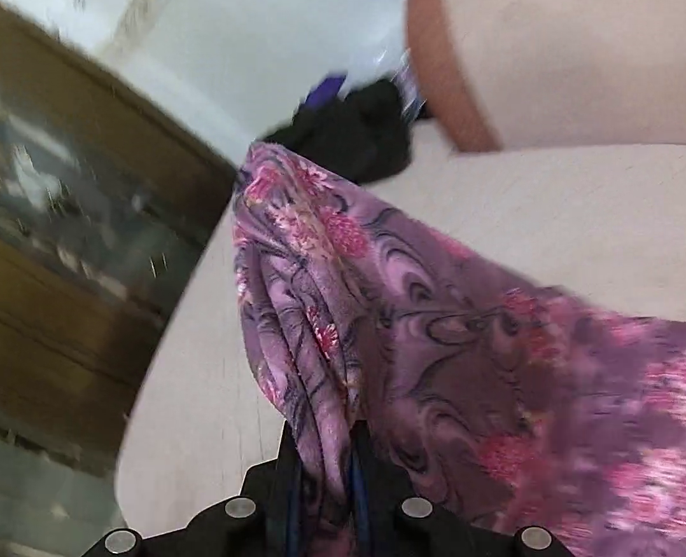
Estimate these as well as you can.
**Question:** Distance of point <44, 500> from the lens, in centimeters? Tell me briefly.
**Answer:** Point <44, 500> sits 80.2cm from the camera.

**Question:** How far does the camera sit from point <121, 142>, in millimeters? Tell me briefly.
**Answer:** From the lens, point <121, 142> is about 1016mm away.

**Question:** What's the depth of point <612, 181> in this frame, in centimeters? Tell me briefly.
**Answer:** From the lens, point <612, 181> is about 35.9cm away.

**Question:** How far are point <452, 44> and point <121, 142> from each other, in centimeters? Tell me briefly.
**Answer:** A string stretched from point <452, 44> to point <121, 142> would measure 100.8cm.

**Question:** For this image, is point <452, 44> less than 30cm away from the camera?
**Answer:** No

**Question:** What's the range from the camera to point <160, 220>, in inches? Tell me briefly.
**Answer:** Point <160, 220> sits 44.4in from the camera.

